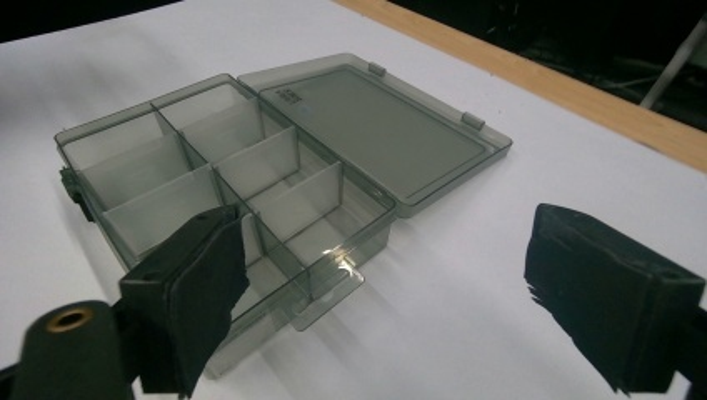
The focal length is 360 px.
Query: So how far away from us is the spot at pixel (574,119) in this picture in inches?
Result: 13.1 inches.
Query: If I drew a straight line from the spot at pixel (574,119) to the spot at pixel (422,24), how long would it be in inches?
Result: 10.7 inches.
Query: Please determine whether the spot at pixel (627,79) is closer to the camera than the spot at pixel (239,99).
Result: No.
Query: please estimate depth for the spot at pixel (422,24)
(Unit: inches)
Result: 20.1 inches.
Query: Which has more distance from the camera: the spot at pixel (391,159) or the spot at pixel (142,322)?
Result: The spot at pixel (391,159).
Query: Please compute the straight-line distance between the spot at pixel (477,69) and the spot at pixel (391,159). (Unit: inches)
Result: 7.1 inches.
Query: If I'm looking through this camera, how far away is the spot at pixel (477,69) in inches?
Result: 15.3 inches.
